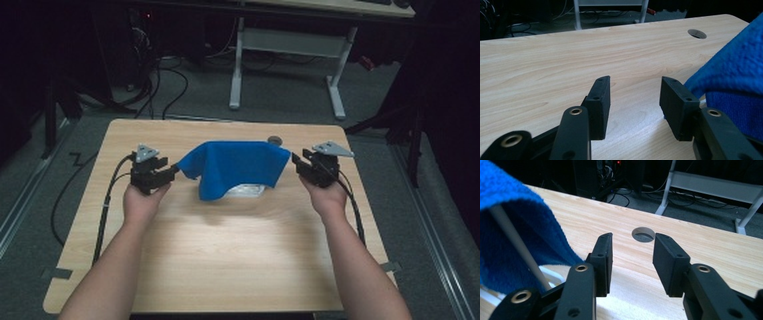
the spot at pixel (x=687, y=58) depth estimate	298 mm
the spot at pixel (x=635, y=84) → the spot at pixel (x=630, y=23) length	1708 mm
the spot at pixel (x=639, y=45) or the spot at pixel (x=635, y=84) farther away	The spot at pixel (x=639, y=45)
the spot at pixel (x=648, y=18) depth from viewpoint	1964 mm
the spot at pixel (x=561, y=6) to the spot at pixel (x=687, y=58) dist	1738 mm
